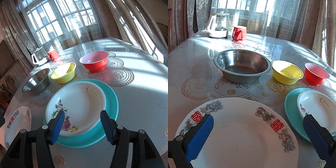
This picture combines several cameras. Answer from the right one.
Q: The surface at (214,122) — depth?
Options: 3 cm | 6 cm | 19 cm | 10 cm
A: 19 cm
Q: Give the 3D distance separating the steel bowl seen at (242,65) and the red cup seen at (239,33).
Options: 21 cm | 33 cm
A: 33 cm
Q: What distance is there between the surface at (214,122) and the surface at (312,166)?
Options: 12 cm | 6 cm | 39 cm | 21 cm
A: 21 cm
